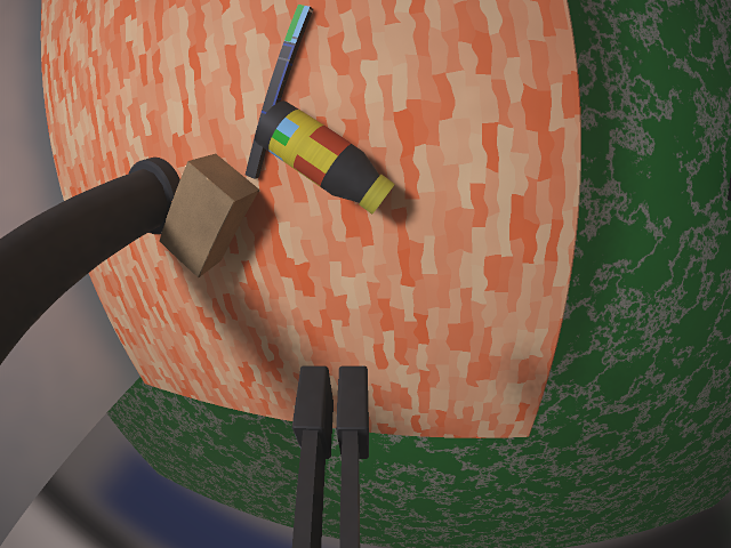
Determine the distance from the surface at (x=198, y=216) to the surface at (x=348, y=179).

14.9 centimeters

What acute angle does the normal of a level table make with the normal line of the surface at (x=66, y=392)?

90°

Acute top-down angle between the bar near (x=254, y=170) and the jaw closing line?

68°

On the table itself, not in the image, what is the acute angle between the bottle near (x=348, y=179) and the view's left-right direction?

34°

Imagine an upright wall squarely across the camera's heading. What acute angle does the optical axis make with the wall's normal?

60°

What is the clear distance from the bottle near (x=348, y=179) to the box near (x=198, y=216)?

4.7 centimeters

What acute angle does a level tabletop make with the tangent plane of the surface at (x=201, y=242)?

0°

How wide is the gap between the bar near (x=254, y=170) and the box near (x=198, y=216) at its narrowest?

0.6 centimeters

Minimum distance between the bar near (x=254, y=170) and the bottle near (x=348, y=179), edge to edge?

0.5 centimeters

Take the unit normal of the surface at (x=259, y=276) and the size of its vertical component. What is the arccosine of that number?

0°

